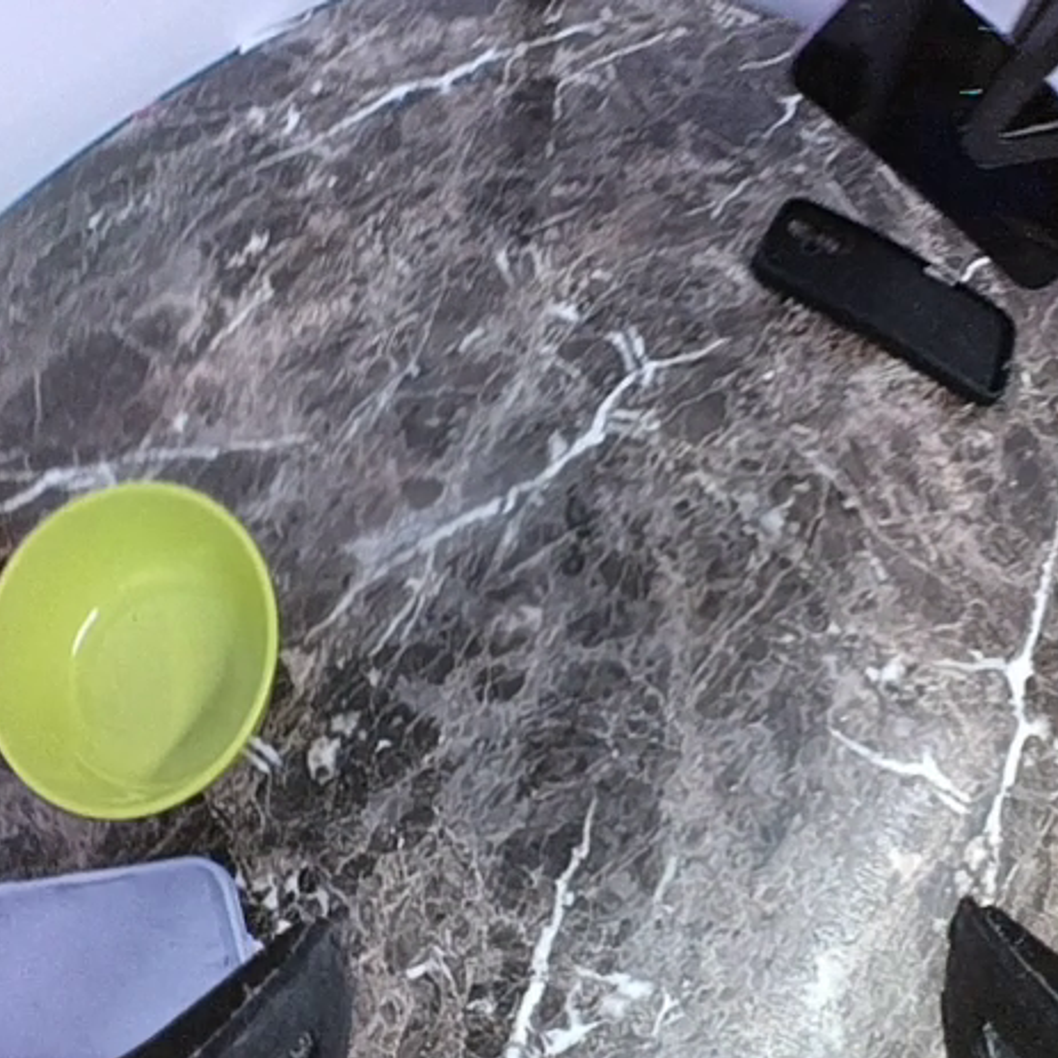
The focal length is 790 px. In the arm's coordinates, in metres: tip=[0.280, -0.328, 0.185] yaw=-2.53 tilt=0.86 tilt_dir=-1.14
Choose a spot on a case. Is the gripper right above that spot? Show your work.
Case: pixel (67, 995)
Where the gripper would land: (542, 915)
Error right in the picture ≈ -0.174 m
Error up in the picture ≈ -0.050 m
Picture right, in the arm's axes = (cos(yaw), sin(yaw)) = (cos(-2.53), sin(-2.53)) = (-0.819, -0.574)
Picture up, in the arm's axes = (-sin(yaw), cos(yaw)) = (0.574, -0.819)
Move = error right × picture right + error up × picture up = -0.174 × (-0.819, -0.574) + (-0.050) × (0.574, -0.819) = (0.114, 0.141) m
Goal = tip + move = (0.280, -0.328) + (0.114, 0.141) = (0.394, -0.187) m
Length of the move = √(0.114² + 0.141²) = 0.181 m
Lined up (within 0.02 m)? 0.181 ≥ 0.02, so no
